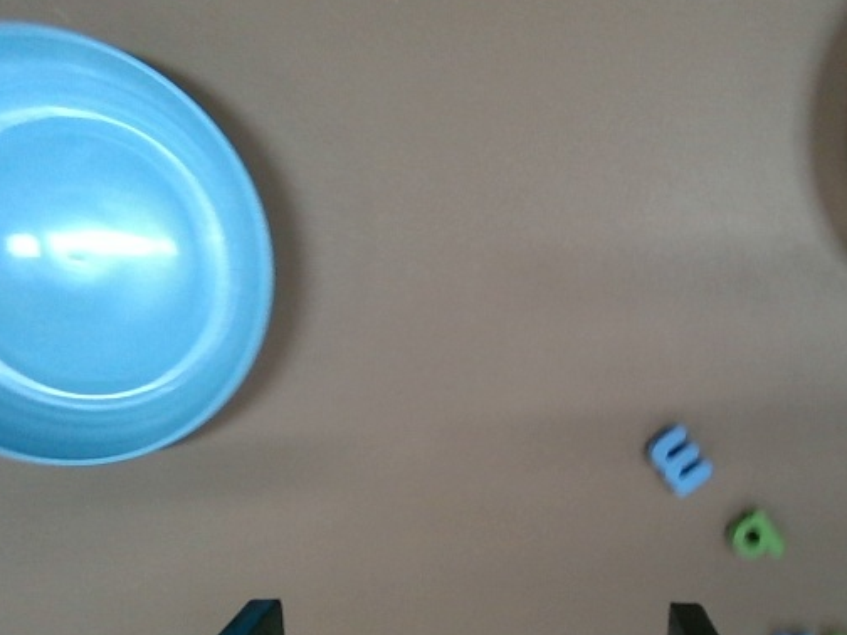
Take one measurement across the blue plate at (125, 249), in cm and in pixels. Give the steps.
Physical size ≈ 18.8 cm
Edge pixels: (122, 52), (122, 459)
Size in the image = 459 − 52 = 407 px
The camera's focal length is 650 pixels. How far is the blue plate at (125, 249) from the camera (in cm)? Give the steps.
Depth = focal length × physical size / size in the image = 650 × 18.8 / 407 = 30.0 cm
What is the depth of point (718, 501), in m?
0.388
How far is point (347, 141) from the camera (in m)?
0.325
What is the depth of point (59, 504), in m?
0.348
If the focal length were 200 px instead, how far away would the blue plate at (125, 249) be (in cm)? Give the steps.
Depth = focal length × physical size / size in the image = 200 × 18.8 / 407 = 9.2 cm
